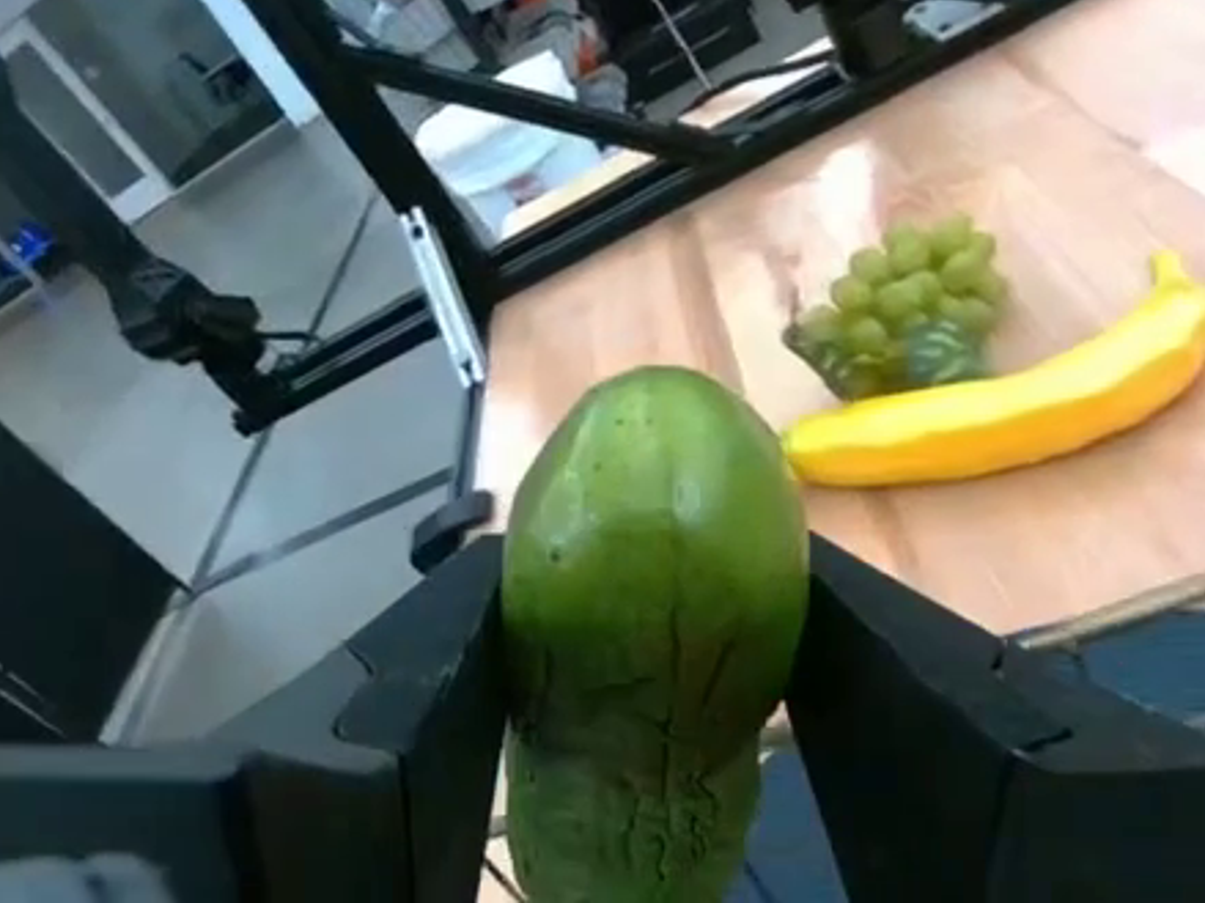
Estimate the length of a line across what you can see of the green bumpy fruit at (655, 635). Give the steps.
Real size ≈ 2.8 cm
Endpoints: (503, 635), (797, 635)
Size in pixels = 797 - 503 = 294 px
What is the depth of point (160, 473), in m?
3.33
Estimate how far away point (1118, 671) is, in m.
0.28
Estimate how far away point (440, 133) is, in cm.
235.3
